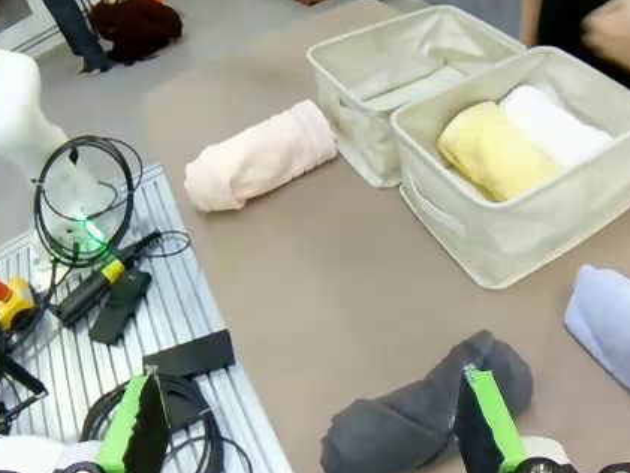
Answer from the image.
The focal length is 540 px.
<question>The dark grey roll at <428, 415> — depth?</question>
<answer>The dark grey roll at <428, 415> has a depth from the camera of 46.4 cm.</answer>
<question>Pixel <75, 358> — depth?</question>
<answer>Pixel <75, 358> has a depth from the camera of 87.1 cm.</answer>
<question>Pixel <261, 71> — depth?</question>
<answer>Pixel <261, 71> has a depth from the camera of 107.3 cm.</answer>
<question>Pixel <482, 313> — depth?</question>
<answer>Pixel <482, 313> has a depth from the camera of 59.8 cm.</answer>
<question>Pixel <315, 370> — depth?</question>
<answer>Pixel <315, 370> has a depth from the camera of 60.3 cm.</answer>
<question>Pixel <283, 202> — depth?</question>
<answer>Pixel <283, 202> has a depth from the camera of 79.5 cm.</answer>
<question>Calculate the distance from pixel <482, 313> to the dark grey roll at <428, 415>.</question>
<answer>Straight-line distance, pixel <482, 313> to the dark grey roll at <428, 415>: 17.7 cm.</answer>
